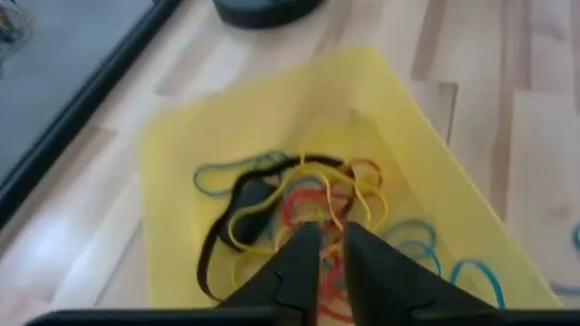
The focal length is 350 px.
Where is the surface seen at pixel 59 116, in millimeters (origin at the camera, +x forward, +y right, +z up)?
(370, -240, 49)

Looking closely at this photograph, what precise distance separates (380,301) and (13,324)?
1.037 ft

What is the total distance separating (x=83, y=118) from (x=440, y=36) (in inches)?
14.93

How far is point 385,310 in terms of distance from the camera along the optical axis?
0.222ft

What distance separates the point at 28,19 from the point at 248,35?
110.63 inches

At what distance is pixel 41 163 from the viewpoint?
1.139ft

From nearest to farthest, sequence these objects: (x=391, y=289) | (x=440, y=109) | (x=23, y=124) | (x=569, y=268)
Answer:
1. (x=391, y=289)
2. (x=569, y=268)
3. (x=440, y=109)
4. (x=23, y=124)

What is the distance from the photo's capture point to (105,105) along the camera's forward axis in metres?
0.393

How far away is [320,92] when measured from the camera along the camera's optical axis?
0.286m

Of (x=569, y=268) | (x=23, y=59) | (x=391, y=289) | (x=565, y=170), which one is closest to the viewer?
(x=391, y=289)

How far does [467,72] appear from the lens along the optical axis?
31.3cm

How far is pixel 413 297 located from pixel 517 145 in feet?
0.838

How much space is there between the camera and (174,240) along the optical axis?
242 mm

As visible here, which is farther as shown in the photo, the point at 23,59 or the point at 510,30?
the point at 23,59

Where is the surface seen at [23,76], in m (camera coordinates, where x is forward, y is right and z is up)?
(2.083, -1.557, 0.506)

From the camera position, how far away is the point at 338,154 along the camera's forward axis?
288 mm

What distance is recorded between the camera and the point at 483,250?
0.200 m

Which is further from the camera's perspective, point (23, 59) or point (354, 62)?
point (23, 59)

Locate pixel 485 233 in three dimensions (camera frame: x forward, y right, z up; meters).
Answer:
(0.194, 0.112, -0.040)

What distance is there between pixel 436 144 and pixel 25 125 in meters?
2.168

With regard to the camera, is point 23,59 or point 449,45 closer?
point 449,45

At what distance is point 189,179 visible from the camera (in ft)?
0.987

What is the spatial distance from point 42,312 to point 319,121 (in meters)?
0.267
